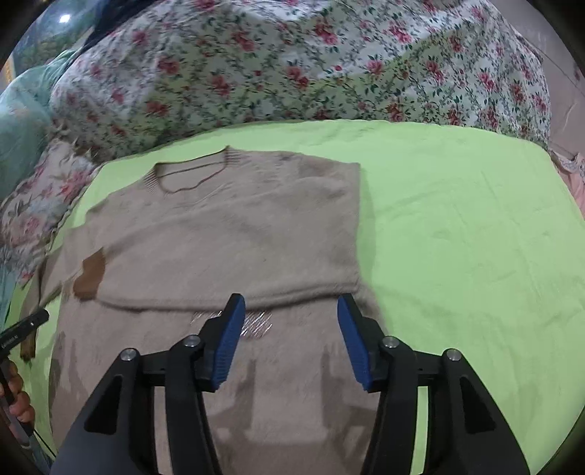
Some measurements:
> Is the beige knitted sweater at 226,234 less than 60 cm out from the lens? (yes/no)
yes
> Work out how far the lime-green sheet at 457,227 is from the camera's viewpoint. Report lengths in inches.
8.4 in
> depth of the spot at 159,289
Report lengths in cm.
22.6 cm
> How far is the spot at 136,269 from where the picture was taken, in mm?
248 mm
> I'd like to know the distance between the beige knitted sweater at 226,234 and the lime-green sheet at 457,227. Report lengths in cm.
27.9 cm
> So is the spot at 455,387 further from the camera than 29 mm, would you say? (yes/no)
yes
